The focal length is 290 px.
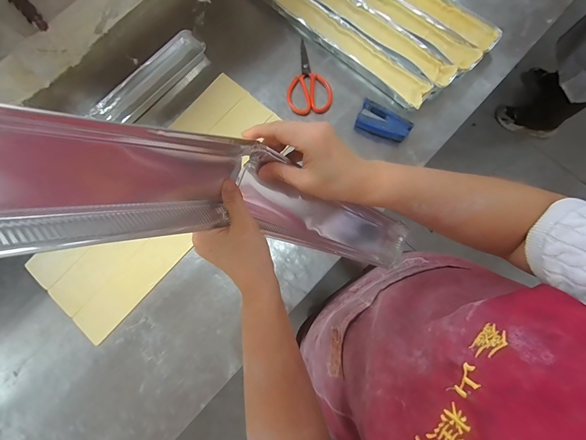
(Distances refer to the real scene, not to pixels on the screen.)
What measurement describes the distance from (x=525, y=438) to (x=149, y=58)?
2.806ft

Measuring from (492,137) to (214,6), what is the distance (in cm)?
143.9

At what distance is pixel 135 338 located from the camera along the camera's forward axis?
1.882 ft

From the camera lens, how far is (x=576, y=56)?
3.571ft

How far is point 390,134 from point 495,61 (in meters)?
0.320

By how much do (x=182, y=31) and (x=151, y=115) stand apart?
214 millimetres

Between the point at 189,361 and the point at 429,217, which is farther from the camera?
the point at 189,361

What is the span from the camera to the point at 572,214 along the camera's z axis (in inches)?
10.52

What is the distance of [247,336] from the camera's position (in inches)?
11.32

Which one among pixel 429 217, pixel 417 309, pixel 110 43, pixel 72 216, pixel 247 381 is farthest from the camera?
pixel 110 43

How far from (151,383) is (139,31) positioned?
80.5cm

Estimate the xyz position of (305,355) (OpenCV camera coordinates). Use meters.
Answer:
(0.023, 0.261, 0.562)

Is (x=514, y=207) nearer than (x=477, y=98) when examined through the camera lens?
Yes

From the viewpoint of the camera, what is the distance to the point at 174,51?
68.6 cm

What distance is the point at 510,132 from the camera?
1.454 m

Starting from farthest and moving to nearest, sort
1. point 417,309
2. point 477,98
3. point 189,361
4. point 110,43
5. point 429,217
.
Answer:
1. point 110,43
2. point 477,98
3. point 189,361
4. point 417,309
5. point 429,217

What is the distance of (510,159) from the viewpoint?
151.5cm

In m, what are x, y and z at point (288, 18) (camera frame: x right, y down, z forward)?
(-0.011, -0.489, 0.706)

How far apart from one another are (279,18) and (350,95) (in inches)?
10.74

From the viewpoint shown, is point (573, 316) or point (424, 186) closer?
point (573, 316)

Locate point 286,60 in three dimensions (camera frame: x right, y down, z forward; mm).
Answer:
(-16, -379, 692)

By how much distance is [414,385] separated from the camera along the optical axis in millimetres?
277

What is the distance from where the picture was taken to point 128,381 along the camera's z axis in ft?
1.851
